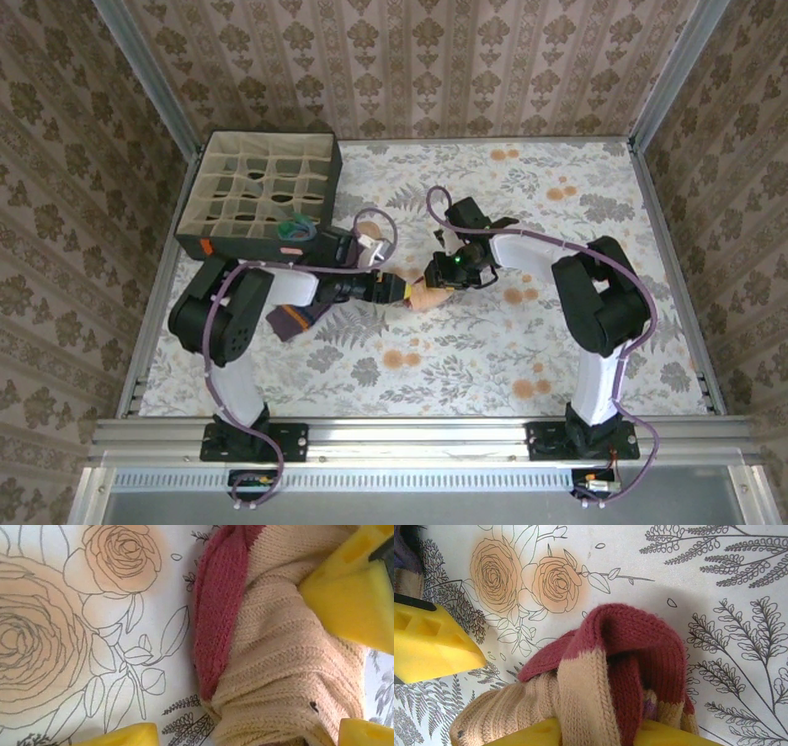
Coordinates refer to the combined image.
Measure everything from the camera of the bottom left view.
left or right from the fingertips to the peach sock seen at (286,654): right
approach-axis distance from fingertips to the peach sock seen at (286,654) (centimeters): 2
